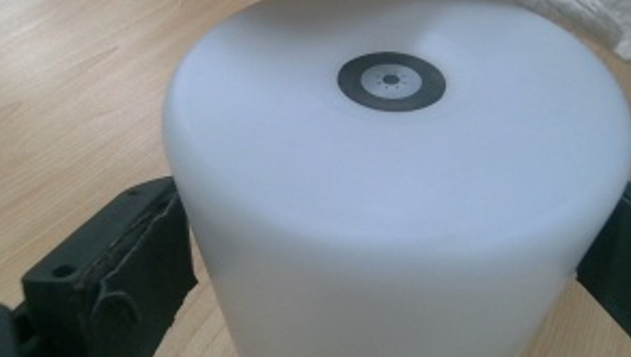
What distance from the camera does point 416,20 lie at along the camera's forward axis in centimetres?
8.5

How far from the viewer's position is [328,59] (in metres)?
0.078

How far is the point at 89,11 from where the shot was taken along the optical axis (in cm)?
35.8

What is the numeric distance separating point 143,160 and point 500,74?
208 millimetres

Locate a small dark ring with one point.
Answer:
[390,82]

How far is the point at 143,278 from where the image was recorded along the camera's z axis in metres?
0.076

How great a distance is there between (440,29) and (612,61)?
11.08 inches

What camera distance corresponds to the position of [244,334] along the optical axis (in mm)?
85

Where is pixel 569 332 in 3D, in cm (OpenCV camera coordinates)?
(9.7, 5.9, 17.4)

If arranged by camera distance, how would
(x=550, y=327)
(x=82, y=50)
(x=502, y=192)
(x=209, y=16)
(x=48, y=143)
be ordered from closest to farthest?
1. (x=502, y=192)
2. (x=550, y=327)
3. (x=48, y=143)
4. (x=82, y=50)
5. (x=209, y=16)

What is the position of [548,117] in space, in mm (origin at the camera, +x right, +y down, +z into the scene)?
(34, -9, 66)

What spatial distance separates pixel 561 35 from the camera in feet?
0.263

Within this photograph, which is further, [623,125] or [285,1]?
[285,1]

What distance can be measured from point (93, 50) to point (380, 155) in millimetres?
314

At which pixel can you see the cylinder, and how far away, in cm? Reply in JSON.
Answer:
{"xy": [393, 226], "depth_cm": 5.3}

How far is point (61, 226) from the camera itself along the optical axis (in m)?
0.216

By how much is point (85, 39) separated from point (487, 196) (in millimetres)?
343

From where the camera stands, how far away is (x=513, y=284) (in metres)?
0.056

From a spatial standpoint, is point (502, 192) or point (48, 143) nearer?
point (502, 192)
